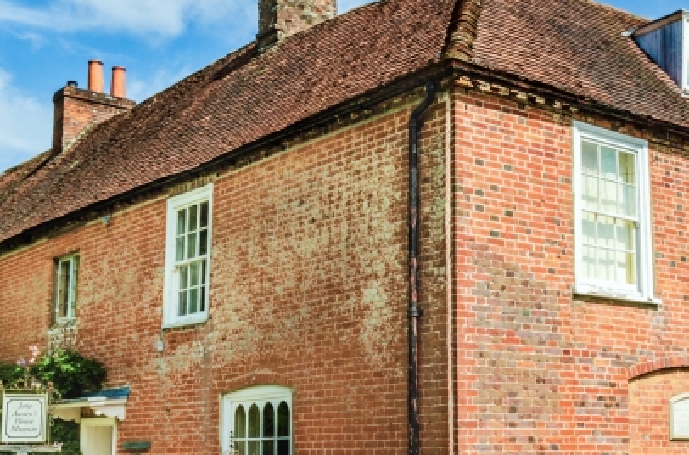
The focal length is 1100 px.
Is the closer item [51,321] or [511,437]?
[511,437]

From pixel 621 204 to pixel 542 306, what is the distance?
2160 mm

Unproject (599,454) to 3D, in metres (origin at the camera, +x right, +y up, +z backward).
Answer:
(3.08, -2.73, -12.89)

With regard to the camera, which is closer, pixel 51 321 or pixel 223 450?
pixel 223 450

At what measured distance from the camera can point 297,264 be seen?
48.2 ft

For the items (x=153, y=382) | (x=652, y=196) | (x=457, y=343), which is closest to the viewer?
(x=457, y=343)

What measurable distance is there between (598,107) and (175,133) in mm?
8498

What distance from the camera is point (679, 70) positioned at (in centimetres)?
1603

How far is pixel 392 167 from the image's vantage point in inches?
527

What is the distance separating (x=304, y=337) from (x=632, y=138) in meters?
5.00

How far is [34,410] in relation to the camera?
1221 centimetres

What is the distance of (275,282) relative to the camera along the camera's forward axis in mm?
15049

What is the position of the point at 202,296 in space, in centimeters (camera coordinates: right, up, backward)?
(-211, -104, -1665)

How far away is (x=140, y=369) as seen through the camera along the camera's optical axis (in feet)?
57.5

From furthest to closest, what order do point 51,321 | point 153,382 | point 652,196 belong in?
point 51,321
point 153,382
point 652,196

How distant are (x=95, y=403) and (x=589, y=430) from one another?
8337 millimetres

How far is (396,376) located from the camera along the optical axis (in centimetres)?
1268

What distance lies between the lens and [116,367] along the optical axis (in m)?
18.1

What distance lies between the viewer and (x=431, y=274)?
12.5 m

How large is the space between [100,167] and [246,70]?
147 inches

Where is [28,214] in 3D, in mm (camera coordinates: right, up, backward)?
(-6248, 227, -22514)

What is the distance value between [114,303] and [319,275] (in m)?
5.49
